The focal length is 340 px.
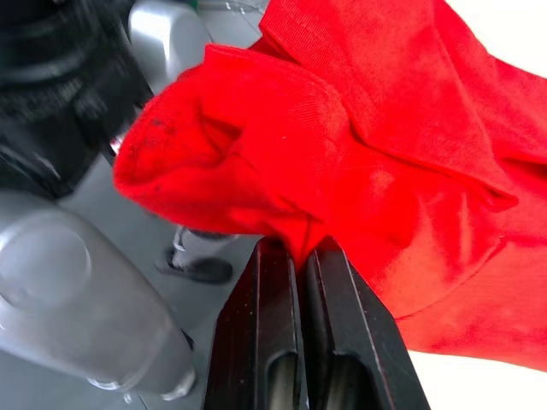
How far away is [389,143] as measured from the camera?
0.366ft

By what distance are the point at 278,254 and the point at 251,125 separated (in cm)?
3.2

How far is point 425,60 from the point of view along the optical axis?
0.375 ft

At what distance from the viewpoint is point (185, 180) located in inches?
3.47

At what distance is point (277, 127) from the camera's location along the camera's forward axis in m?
0.080

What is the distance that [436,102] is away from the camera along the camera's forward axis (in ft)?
0.386

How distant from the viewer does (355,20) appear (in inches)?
3.82

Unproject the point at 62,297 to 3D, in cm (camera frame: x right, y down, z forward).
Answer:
(-14.4, 6.5, 22.5)

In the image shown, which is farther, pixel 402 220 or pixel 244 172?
pixel 402 220

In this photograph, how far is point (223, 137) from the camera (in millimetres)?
95

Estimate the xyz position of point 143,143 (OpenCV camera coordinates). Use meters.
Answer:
(-0.038, -0.017, 0.097)

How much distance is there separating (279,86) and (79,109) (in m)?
0.153

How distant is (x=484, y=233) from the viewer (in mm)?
128

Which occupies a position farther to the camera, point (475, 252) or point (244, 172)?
point (475, 252)

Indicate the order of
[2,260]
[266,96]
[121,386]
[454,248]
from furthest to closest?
1. [121,386]
2. [2,260]
3. [454,248]
4. [266,96]

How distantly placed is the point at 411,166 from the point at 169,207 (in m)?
0.081

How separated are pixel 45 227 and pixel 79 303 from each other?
6.6cm

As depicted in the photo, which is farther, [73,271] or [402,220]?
[73,271]

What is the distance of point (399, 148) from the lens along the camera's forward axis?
113 millimetres

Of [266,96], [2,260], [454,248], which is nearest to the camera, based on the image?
[266,96]

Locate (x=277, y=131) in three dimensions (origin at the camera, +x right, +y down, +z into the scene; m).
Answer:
(0.001, -0.017, 0.080)

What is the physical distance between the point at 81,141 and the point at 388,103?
180 millimetres

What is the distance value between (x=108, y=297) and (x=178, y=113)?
214mm
